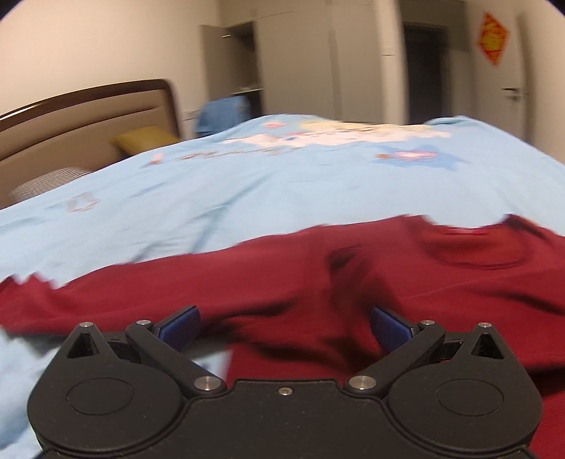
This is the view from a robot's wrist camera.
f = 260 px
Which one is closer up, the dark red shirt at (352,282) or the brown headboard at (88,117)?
The dark red shirt.
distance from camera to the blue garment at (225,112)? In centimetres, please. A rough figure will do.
234 centimetres.
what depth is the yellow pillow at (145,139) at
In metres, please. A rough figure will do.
1.42 metres.
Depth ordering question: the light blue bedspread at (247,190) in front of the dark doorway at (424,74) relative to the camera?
Yep.
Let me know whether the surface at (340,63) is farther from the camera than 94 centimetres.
Yep.
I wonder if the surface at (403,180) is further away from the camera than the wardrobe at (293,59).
Nope.
